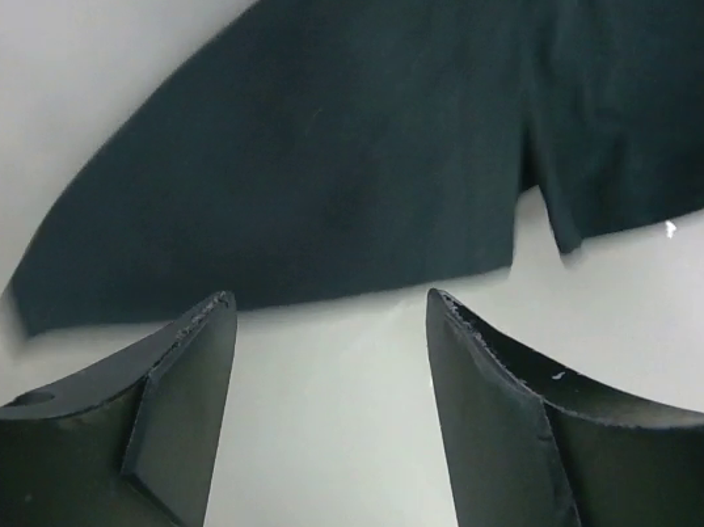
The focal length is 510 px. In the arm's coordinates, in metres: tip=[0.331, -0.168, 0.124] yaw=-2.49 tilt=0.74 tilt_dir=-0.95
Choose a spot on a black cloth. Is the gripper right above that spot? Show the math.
Black cloth: pixel (349, 144)
Where the gripper would land: (326, 270)
Offset right in the picture ≈ 0.009 m
Offset up in the picture ≈ 0.048 m
Picture right, in the arm's axes = (cos(yaw), sin(yaw)) = (cos(-2.49), sin(-2.49)) = (-0.795, -0.606)
Picture up, in the arm's axes = (-sin(yaw), cos(yaw)) = (0.606, -0.795)
Move = offset right * picture right + offset up * picture up = 0.009 * (-0.795, -0.606) + 0.048 * (0.606, -0.795) = (0.022, -0.044) m
Target = tip + move = (0.331, -0.168) + (0.022, -0.044) = (0.353, -0.212) m
Distance to move = sqrt(0.022^2 + (-0.044)^2) = 0.049 m
Lined up (within 0.02 m)? 0.049 >= 0.02, so no
